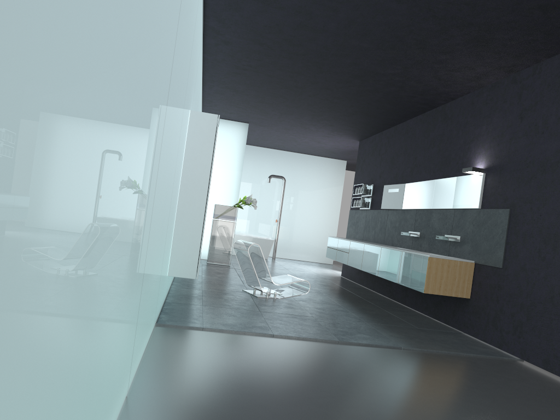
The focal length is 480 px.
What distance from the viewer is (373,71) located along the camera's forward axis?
298 inches

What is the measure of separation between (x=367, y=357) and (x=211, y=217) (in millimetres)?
8422

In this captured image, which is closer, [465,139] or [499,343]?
[499,343]

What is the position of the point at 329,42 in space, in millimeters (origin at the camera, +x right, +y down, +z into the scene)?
(675, -2430, 6613)

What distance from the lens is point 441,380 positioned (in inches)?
181

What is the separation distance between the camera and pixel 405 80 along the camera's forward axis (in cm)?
778

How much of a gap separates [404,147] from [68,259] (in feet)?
32.1

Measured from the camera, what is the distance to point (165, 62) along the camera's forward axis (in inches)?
111

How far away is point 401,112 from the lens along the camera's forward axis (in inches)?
386

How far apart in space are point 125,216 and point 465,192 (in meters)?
6.59

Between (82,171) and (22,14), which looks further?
(82,171)

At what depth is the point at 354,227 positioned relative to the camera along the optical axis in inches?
508

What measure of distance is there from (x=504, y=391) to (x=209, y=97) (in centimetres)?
838

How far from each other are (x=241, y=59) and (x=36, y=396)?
737 cm

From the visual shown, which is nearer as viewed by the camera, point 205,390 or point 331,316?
point 205,390

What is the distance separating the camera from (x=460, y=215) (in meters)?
7.72

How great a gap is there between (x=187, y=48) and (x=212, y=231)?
26.0ft

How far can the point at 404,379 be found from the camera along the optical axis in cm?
447

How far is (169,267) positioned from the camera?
6.41 metres

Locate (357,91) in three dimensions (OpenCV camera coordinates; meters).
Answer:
(1.39, -2.33, 8.71)

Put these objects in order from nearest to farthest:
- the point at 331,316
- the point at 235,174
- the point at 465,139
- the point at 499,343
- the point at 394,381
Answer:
the point at 394,381 → the point at 499,343 → the point at 331,316 → the point at 465,139 → the point at 235,174

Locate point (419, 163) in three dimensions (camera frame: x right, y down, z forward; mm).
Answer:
(2731, -1125, 9513)

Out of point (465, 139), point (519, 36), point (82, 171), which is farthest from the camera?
point (465, 139)
